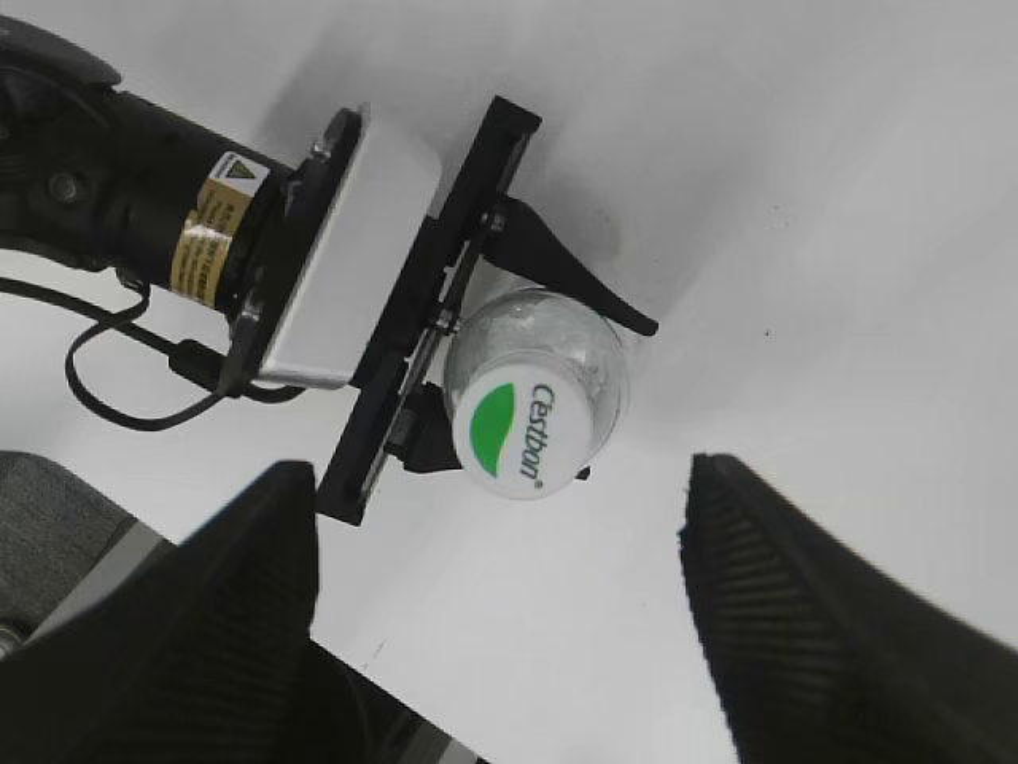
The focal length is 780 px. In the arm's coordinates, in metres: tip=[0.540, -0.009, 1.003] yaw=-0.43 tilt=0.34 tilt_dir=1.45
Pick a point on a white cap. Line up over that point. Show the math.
White cap: pixel (520, 420)
Going straight down, the gripper lands at: (526, 445)
Gap right in the image ≈ -0.002 m
Gap up in the image ≈ 0.006 m
Image right, in the arm's axes = (cos(yaw), sin(yaw)) = (cos(-0.43), sin(-0.43)) = (0.909, -0.417)
Image up, in the arm's axes = (-sin(yaw), cos(yaw)) = (0.417, 0.909)
Move = gap right × image right + gap up × image up = -0.002 × (0.909, -0.417) + 0.006 × (0.417, 0.909) = (0.001, 0.006) m
Target = tip + move = (0.540, -0.009) + (0.001, 0.006) = (0.541, -0.003) m
Distance to move = √(0.001² + 0.006²) = 0.006 m
Lined up before the move (within 0.02 m)? 0.006 < 0.02, so yes
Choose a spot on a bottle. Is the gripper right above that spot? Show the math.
Bottle: pixel (535, 365)
Going straight down, the gripper lands at: (526, 445)
Gap right in the image ≈ 0.002 m
Gap up in the image ≈ 0.017 m
Image right, in the arm's axes = (cos(yaw), sin(yaw)) = (cos(-0.43), sin(-0.43)) = (0.909, -0.417)
Image up, in the arm's axes = (-sin(yaw), cos(yaw)) = (0.417, 0.909)
Move = gap right × image right + gap up × image up = 0.002 × (0.909, -0.417) + 0.017 × (0.417, 0.909) = (0.009, 0.015) m
Target = tip + move = (0.540, -0.009) + (0.009, 0.015) = (0.549, 0.006) m
Distance to move = √(0.009² + 0.015²) = 0.017 m
Lined up (within 0.02 m)? 0.017 < 0.02, so yes
